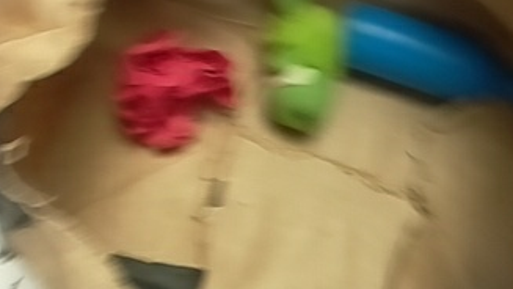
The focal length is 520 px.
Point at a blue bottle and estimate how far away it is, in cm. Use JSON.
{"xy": [394, 47], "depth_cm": 25.9}
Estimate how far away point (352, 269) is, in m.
0.26
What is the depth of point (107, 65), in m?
0.28
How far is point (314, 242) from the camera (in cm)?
26.3
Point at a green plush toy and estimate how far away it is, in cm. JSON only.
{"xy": [305, 30], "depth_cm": 24.6}
